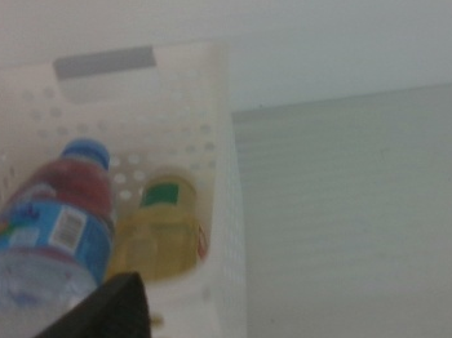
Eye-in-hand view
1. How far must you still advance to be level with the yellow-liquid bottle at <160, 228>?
Estimated 24.5 centimetres.
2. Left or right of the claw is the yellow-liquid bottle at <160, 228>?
Left for the yellow-liquid bottle at <160, 228>.
